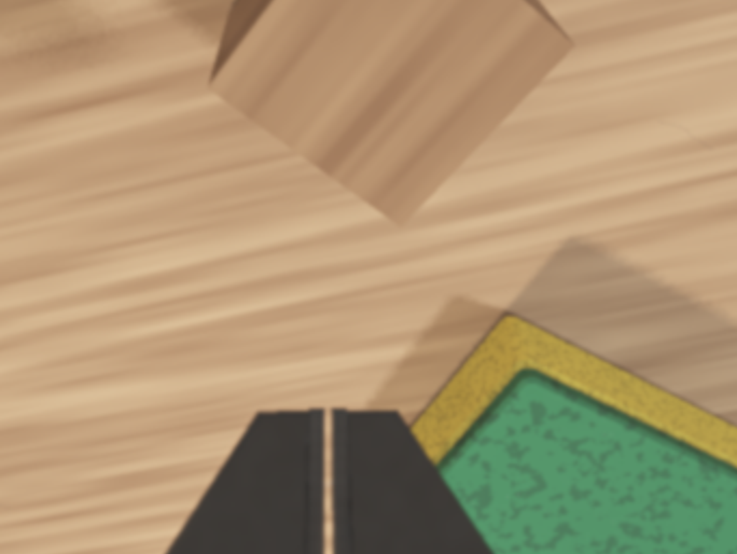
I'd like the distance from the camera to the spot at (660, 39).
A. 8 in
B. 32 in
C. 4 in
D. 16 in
A.
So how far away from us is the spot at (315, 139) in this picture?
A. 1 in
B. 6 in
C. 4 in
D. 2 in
B.
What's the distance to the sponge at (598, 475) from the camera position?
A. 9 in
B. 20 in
A.
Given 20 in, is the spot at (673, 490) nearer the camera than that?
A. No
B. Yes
B.
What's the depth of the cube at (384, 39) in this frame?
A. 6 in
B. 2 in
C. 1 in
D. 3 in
A.
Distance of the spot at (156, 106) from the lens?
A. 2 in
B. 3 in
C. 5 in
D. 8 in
D.
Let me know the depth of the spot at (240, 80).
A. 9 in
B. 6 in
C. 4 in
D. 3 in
B.
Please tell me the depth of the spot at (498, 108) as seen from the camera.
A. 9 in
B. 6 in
B.
